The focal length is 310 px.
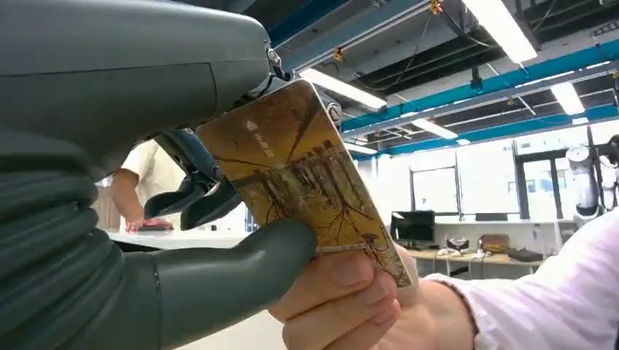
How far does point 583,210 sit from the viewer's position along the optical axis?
1.387m
